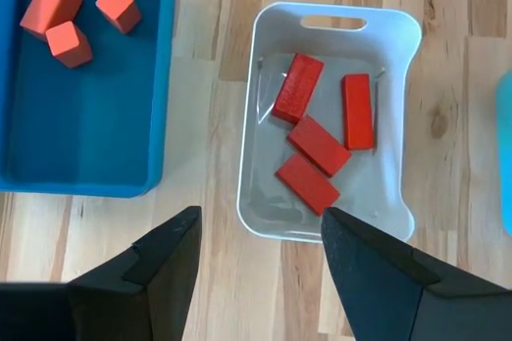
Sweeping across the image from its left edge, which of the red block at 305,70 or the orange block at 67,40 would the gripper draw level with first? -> the orange block
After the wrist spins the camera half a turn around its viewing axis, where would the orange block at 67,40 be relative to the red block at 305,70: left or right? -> right
